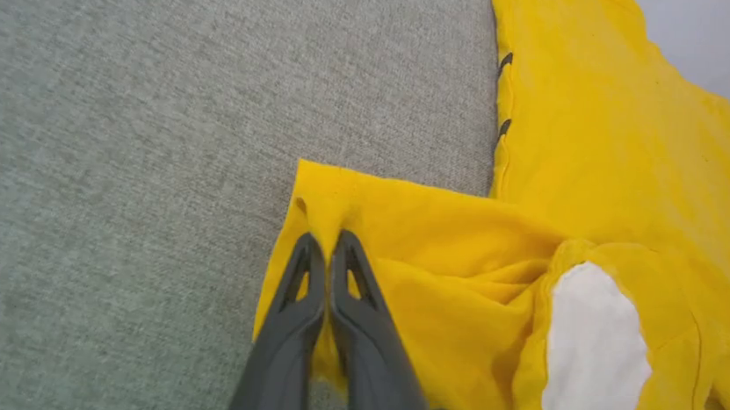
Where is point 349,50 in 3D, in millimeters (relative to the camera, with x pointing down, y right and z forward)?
(-59, -6, 164)

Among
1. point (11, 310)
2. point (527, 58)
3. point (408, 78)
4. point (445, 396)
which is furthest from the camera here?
point (527, 58)

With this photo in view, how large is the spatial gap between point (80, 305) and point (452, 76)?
16.1 centimetres

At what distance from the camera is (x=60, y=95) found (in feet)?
0.363

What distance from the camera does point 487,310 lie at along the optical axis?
0.135 m

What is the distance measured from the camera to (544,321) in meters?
0.140

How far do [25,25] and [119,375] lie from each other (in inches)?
3.86

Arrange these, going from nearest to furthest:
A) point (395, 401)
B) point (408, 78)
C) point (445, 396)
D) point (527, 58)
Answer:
1. point (395, 401)
2. point (445, 396)
3. point (408, 78)
4. point (527, 58)

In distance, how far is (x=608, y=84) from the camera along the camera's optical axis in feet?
0.764

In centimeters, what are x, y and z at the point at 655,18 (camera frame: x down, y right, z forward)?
(-23.4, 36.6, 54.1)

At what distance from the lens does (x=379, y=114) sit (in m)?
0.161

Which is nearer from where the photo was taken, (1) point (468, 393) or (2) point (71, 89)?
(2) point (71, 89)

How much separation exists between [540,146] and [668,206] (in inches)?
3.22

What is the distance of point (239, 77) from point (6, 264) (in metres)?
0.081

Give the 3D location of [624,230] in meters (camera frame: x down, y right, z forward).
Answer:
(0.011, 0.115, 0.198)

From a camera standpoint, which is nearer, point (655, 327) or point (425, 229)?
point (425, 229)

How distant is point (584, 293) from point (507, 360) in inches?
1.45

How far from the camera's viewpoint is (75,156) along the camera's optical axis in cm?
10.9

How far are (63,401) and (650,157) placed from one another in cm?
26.2

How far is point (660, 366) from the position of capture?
176 millimetres

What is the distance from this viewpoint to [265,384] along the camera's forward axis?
0.064 m

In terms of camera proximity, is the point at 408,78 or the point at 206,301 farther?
the point at 408,78

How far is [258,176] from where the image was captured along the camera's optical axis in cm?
13.2
